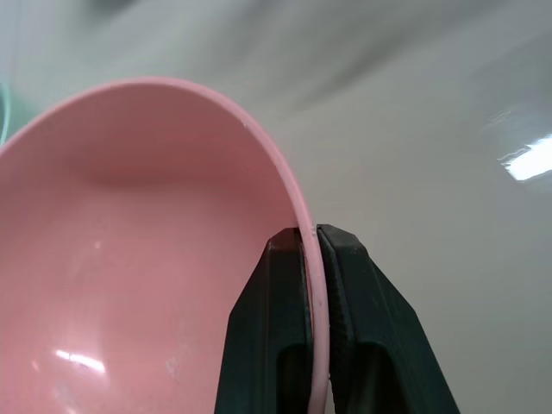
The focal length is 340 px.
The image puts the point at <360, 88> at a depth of 0.18 m.
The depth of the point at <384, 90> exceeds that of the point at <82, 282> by 0.03 m.
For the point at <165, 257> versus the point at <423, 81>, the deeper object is the point at <423, 81>.
